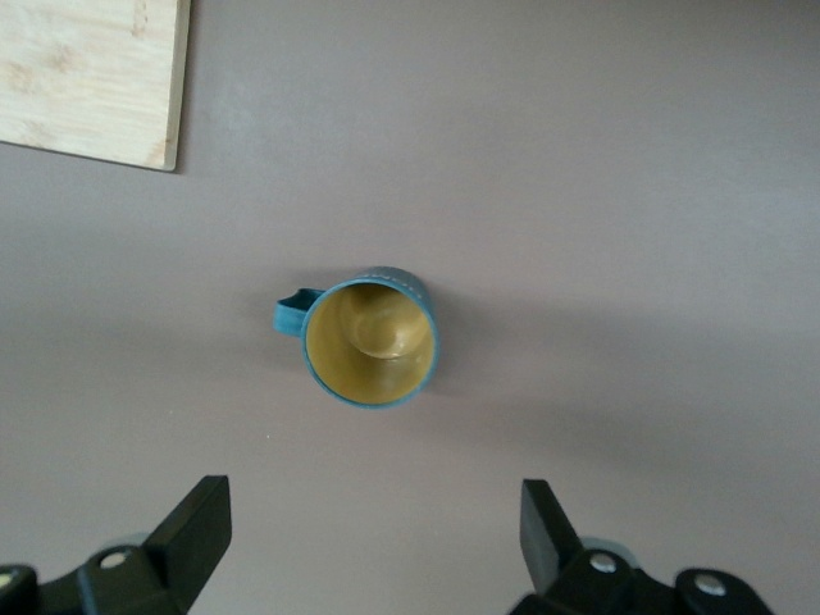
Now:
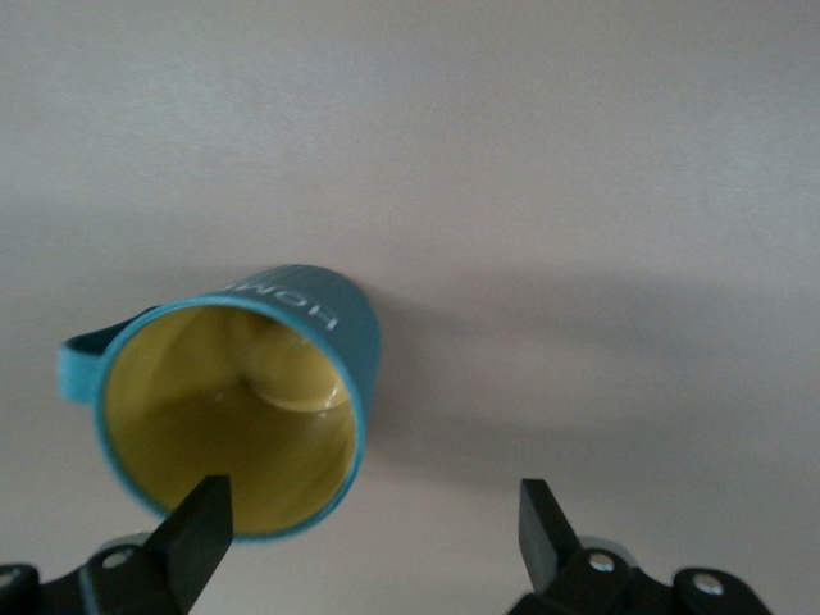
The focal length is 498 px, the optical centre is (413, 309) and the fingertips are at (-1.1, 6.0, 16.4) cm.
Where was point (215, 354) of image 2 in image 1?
[333, 321]
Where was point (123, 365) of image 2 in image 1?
[313, 317]
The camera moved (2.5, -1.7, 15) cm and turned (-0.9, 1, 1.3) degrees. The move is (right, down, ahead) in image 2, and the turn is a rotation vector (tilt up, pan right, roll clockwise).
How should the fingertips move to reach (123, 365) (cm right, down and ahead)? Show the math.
In image 1: (313, 317)
Lens distortion: small
Without the rotation = (313, 317) rotated by (0.9, -1, -1.3) degrees = (304, 312)
Shift in x = 304 - 123 = 181 px
Pixels from centre = 304 - 413 = -109 px
Depth = (focal length × move right - pixels from centre × move ahead) / shift = (498 × 2.5 - (-109) × 15) / 181 = (1245 - (-1635)) / 181 = 2880 / 181 = 15.9 cm
Right of the camera = (x - centre x) × depth / focal length = (123 - 413) × 15.9 / 498 = -9.3 cm
Down from the camera = (y - centre y) × depth / focal length = (365 - 309) × 15.9 / 498 = 1.8 cm
Offset = (right, down, depth) - fingertips = (-9.3, 1.8, 15.9) - (-1.1, 6.0, 16.4) = (-8.2, -4.2, -0.5) cm
Between the fingers? no
